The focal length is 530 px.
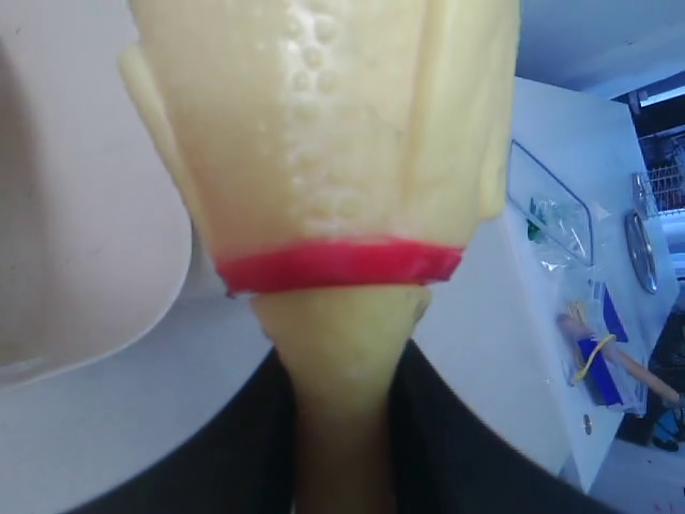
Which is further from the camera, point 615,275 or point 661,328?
point 661,328

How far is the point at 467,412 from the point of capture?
3.30 inches

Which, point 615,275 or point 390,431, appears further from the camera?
point 615,275

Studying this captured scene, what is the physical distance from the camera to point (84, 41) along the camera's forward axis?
0.849ft

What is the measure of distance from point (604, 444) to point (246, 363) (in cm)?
85.1

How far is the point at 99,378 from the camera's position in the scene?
1.093 ft

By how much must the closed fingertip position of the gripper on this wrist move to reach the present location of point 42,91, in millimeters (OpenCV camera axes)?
(-165, -109, 171)

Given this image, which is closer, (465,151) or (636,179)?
(465,151)

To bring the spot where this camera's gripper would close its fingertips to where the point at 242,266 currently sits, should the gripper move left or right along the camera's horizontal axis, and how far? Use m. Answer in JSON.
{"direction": "left", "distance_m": 0.018}

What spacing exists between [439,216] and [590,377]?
1000 millimetres

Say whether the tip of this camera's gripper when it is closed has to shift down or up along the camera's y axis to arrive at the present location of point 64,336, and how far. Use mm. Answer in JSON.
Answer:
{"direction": "down", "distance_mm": 31}

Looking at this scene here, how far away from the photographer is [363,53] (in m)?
0.078

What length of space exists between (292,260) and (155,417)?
32.0 cm

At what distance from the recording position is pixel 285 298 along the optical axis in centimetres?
8.6

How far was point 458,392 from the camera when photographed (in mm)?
646

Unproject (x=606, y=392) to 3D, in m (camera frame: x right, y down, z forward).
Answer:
(0.465, 0.279, 0.933)

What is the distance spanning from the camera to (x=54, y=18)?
0.871ft

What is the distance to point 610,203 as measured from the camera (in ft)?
4.844

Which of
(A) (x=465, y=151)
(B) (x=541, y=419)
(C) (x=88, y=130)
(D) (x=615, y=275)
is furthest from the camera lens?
(D) (x=615, y=275)

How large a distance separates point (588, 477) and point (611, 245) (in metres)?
0.691

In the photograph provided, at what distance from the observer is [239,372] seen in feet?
1.357

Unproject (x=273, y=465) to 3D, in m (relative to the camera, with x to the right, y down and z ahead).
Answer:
(-0.010, 0.033, 0.077)

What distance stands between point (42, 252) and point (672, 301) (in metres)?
2.059

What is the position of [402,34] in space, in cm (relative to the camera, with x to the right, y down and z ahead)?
(0.9, -3.0, 7.9)

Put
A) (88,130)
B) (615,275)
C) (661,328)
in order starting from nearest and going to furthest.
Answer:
(88,130), (615,275), (661,328)

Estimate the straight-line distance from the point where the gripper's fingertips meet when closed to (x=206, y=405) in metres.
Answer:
0.299
